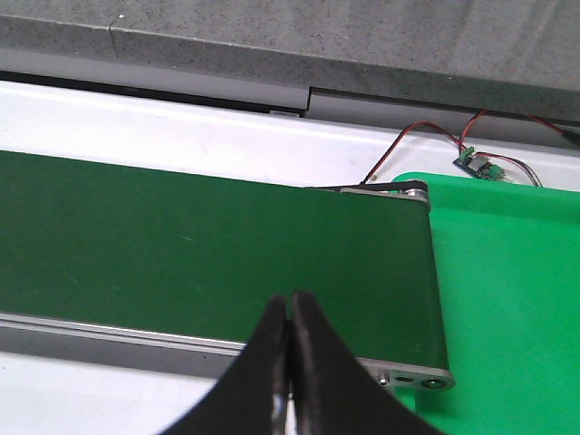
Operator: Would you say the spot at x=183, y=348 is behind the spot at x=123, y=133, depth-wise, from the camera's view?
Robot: No.
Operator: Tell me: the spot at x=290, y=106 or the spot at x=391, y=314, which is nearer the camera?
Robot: The spot at x=391, y=314.
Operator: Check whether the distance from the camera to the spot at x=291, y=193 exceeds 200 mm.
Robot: Yes.
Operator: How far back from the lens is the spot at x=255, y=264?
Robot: 337 mm.
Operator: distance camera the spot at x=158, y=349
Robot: 305 mm.
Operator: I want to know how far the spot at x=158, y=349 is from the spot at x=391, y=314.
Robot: 163 mm.
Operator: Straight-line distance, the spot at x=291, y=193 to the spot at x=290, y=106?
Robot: 210 mm.
